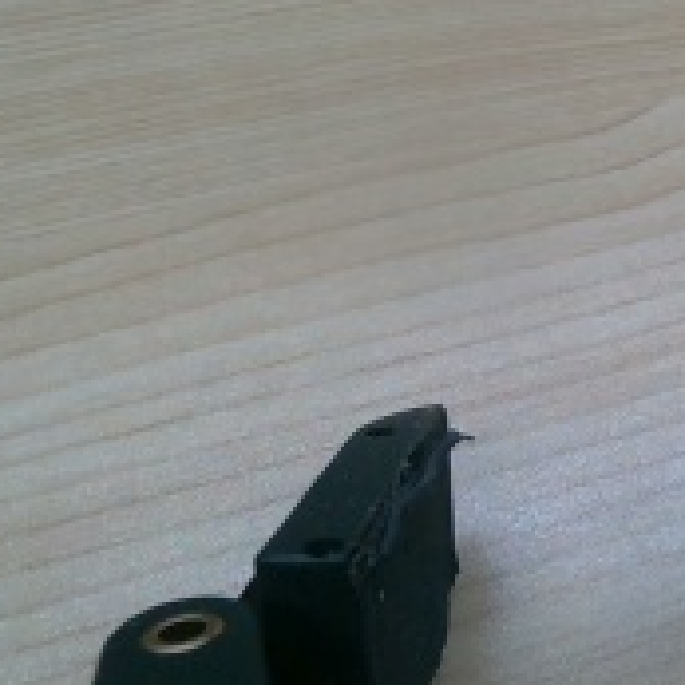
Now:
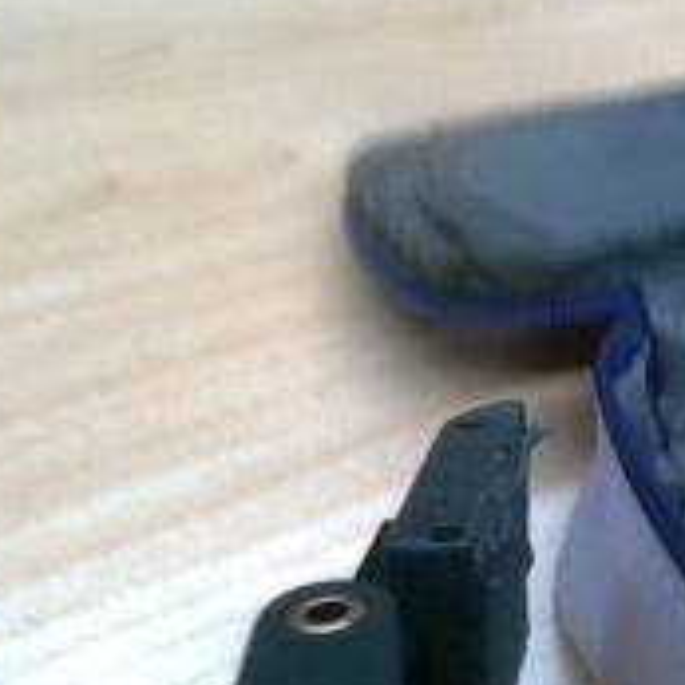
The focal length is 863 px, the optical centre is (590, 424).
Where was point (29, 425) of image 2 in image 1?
out of view
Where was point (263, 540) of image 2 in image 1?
out of view
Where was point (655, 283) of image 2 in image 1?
out of view
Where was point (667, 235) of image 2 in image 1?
out of view
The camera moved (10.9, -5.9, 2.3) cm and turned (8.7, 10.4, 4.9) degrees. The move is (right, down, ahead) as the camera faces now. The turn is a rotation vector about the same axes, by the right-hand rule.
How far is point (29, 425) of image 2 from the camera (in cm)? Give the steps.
Match in image 1: out of view, so can't triangulate
Depth by eye ≈ 16.1 cm
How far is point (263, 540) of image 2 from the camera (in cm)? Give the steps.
Match in image 1: out of view, so can't triangulate
Depth by eye ≈ 15.0 cm
